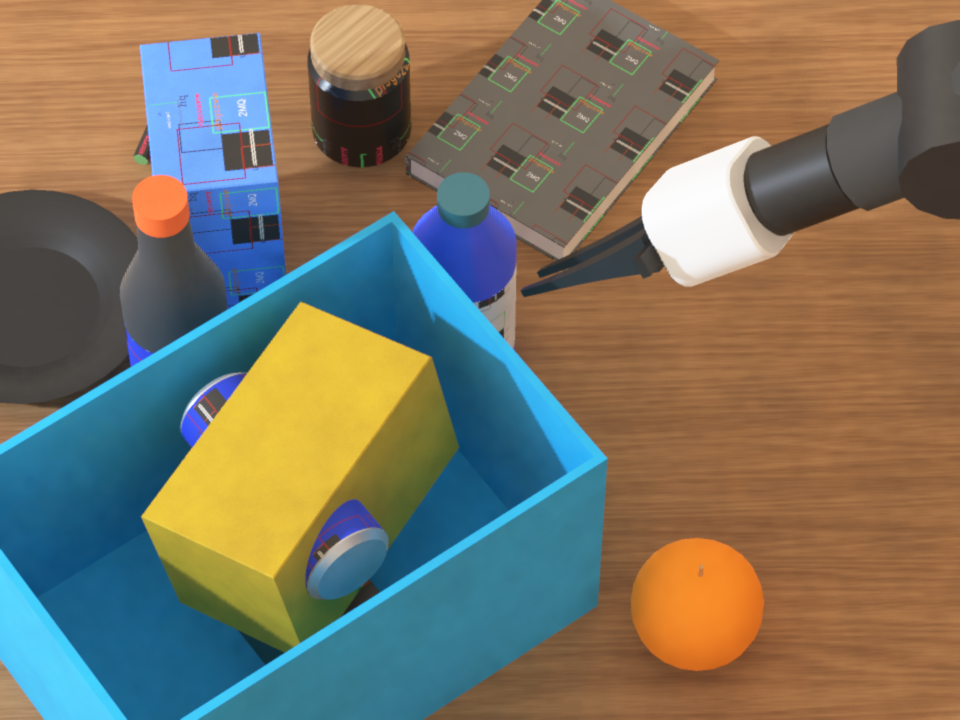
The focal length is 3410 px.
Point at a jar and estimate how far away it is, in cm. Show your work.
Pixel: (359, 86)
Edges: (309, 86), (409, 84)
Apparent size = √((409 − 309)² + (86 − 84)²) = 100 px
Physical size ≈ 6.1 cm
Depth = focal length × physical size / apparent size = 3410 × 6.1 / 100 = 208.0 cm
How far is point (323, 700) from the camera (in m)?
1.84
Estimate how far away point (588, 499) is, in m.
1.87
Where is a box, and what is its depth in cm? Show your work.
Pixel: (296, 469)
Edges: (207, 615), (397, 343)
Apparent size = √((397 − 207)² + (615 − 343)²) = 332 px
Physical size ≈ 18.5 cm
Depth = focal length × physical size / apparent size = 3410 × 18.5 / 332 = 190.0 cm
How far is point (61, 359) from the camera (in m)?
2.07
